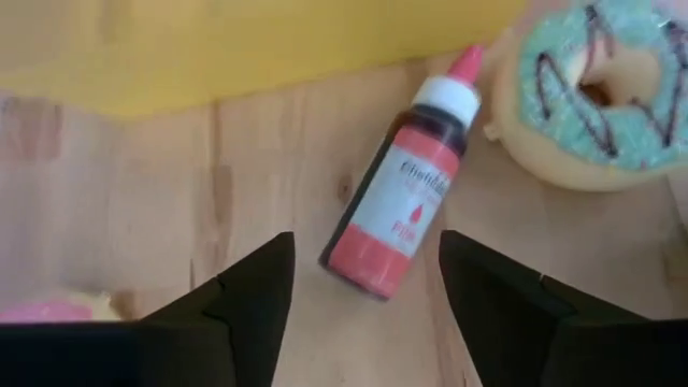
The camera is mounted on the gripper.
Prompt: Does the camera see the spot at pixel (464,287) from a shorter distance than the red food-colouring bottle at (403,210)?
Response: Yes.

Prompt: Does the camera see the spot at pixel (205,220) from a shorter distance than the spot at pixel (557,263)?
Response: No.

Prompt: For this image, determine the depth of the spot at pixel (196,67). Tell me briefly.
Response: That's 154 mm.

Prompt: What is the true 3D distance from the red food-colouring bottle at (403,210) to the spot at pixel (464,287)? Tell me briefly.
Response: Around 48 mm.

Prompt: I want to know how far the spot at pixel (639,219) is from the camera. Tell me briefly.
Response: About 151 mm.

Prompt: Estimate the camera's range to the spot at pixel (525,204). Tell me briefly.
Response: Close to 160 mm.

